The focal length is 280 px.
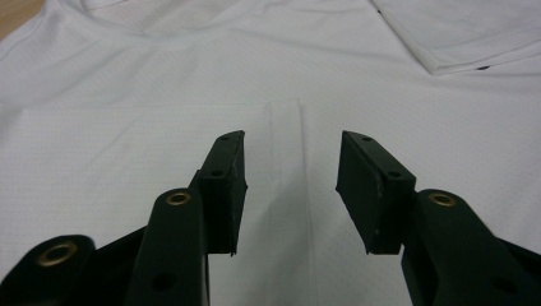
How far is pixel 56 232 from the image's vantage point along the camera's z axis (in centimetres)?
12.8

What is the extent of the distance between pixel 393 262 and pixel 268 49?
5.51 inches

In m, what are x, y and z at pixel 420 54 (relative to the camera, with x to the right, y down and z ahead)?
(0.094, -0.063, 0.173)

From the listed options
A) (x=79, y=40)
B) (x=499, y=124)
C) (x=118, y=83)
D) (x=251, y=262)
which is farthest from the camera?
(x=79, y=40)

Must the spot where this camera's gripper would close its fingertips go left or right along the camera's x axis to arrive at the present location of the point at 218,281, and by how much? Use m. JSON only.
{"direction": "left", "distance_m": 0.032}

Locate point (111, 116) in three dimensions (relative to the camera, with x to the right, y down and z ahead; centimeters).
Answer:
(-9.1, -2.1, 15.8)

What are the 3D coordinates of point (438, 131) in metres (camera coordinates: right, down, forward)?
(0.090, -0.011, 0.148)

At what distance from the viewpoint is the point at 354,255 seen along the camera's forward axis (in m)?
0.120

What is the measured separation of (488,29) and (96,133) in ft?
0.830

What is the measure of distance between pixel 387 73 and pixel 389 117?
0.033m

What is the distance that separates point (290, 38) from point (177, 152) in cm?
10.4

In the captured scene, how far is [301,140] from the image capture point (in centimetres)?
14.7

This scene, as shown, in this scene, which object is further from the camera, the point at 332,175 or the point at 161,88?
the point at 161,88

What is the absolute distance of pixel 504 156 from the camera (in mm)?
140

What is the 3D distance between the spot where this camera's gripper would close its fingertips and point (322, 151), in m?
0.037

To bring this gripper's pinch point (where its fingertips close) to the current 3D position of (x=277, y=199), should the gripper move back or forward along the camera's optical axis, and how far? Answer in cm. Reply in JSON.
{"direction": "forward", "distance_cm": 2.1}

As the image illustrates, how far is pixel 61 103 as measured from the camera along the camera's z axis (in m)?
0.164

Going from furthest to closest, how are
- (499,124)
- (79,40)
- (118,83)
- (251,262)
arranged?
(79,40) → (118,83) → (499,124) → (251,262)

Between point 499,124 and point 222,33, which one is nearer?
point 499,124

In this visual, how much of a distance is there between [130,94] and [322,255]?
0.140 m

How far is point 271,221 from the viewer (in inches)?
5.03

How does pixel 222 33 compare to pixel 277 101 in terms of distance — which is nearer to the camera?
pixel 277 101

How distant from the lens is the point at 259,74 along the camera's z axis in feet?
0.555

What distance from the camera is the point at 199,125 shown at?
153 millimetres

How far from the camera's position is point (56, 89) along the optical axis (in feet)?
0.554

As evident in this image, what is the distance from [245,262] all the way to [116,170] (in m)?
0.081

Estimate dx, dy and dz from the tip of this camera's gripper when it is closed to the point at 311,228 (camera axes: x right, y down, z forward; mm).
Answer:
(9, 32, 14)
